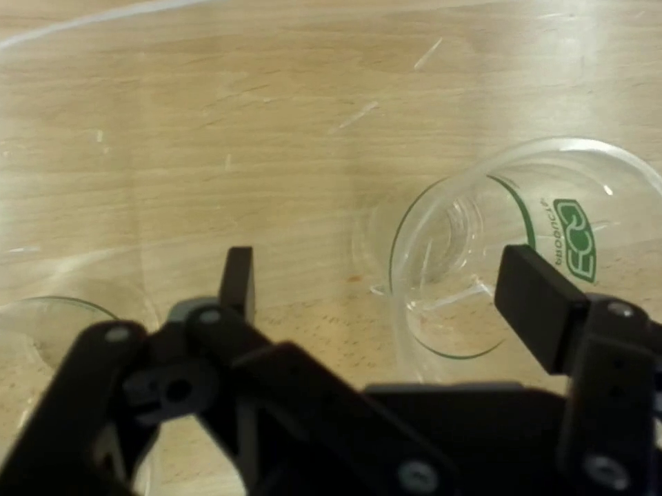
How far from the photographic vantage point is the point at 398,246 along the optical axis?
25.5 centimetres

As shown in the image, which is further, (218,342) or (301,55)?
(301,55)

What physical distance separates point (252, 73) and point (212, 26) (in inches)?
1.00

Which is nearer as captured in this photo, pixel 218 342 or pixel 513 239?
pixel 218 342

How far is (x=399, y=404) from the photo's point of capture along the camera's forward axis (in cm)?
8.9

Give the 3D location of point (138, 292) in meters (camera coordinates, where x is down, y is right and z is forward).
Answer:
(0.021, -0.091, 0.235)

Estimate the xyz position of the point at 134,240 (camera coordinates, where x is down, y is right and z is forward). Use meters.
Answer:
(-0.003, -0.091, 0.229)

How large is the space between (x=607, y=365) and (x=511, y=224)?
7.12 inches

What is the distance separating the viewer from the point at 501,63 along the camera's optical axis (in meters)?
0.244

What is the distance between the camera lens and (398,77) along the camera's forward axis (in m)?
0.236

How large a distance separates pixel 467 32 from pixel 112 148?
6.68 inches

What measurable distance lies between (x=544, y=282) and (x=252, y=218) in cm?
14.0

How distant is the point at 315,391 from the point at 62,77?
0.193m

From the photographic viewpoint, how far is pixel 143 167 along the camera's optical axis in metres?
0.223

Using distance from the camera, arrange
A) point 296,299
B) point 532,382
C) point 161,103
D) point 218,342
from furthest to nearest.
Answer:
point 532,382
point 296,299
point 161,103
point 218,342

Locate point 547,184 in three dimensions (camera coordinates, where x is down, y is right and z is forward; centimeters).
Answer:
(-3.2, 10.9, 26.3)

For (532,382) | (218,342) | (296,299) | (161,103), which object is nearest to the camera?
(218,342)

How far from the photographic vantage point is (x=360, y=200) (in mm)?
246

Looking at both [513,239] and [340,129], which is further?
[513,239]

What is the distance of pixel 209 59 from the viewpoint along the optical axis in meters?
0.219

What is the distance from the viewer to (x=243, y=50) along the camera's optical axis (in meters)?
0.220

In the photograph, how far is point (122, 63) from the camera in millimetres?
212
